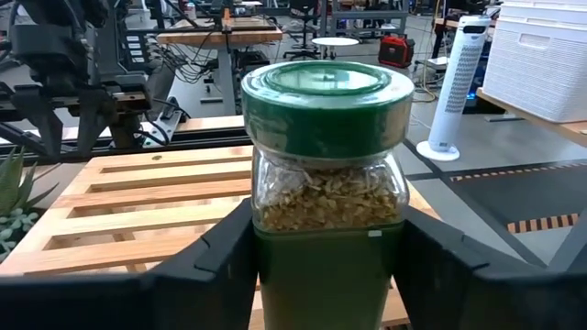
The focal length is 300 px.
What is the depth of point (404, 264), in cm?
8.4
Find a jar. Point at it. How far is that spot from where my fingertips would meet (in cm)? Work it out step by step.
Where the fingertips would meet: pixel (322, 215), depth ≈ 10.9 cm
Jar: pixel (326, 106), depth ≈ 6.2 cm
Forward = object depth - fingertip depth = 6.2 - 10.9 = -4.7 cm
Right of the fingertips ≈ -0.3 cm
Down from the fingertips ≈ -3.1 cm
Distance = sqrt(forward^2 + right^2 + down^2) = sqrt((-4.7)^2 + (-0.3)^2 + (-3.1)^2) = 5.6 cm
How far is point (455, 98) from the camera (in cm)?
173.6
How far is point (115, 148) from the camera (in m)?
0.568
